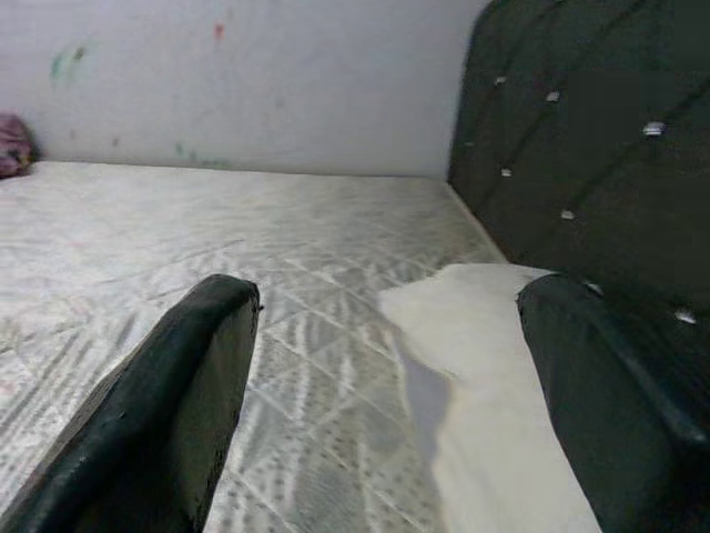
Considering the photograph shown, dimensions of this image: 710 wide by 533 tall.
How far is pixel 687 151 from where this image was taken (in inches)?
20.60

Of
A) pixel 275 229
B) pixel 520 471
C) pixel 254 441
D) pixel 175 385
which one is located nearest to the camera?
pixel 175 385

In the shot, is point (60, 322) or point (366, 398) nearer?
point (366, 398)

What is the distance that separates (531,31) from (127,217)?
37.52 inches

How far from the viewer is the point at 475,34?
1.185 m

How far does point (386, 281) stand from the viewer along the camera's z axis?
0.865m

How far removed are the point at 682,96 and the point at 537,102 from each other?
1.127 ft

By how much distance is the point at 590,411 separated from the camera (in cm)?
7.8

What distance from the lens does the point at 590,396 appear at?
3.06 inches

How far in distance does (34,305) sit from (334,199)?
2.317 ft

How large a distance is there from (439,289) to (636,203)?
28.4 cm

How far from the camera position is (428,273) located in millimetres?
901

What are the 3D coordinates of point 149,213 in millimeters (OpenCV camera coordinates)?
(-482, -109, 1054)

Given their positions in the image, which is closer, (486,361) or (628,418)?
(628,418)

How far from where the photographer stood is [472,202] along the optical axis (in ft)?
3.856

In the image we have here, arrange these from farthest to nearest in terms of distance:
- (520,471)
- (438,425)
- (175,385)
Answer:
(438,425), (520,471), (175,385)

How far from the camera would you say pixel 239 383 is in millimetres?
92

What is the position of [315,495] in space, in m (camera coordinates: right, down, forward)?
(-0.042, 0.250, 0.479)

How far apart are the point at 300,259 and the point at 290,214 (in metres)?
0.222

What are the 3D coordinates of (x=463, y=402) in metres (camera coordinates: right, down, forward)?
(0.105, 0.139, 0.440)

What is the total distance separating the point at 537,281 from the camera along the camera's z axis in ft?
0.329

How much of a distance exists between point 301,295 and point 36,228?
0.618 meters

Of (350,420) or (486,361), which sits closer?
(486,361)
